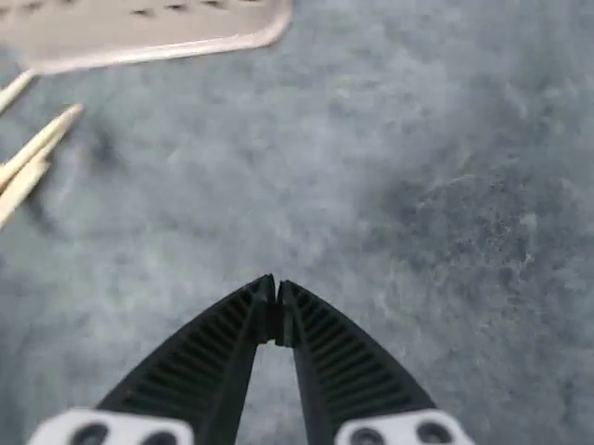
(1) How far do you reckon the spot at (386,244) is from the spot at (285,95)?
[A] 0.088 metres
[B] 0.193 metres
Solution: A
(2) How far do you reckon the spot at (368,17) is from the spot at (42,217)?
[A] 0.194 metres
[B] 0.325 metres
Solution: A
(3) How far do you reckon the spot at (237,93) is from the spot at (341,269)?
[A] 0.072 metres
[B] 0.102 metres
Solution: B
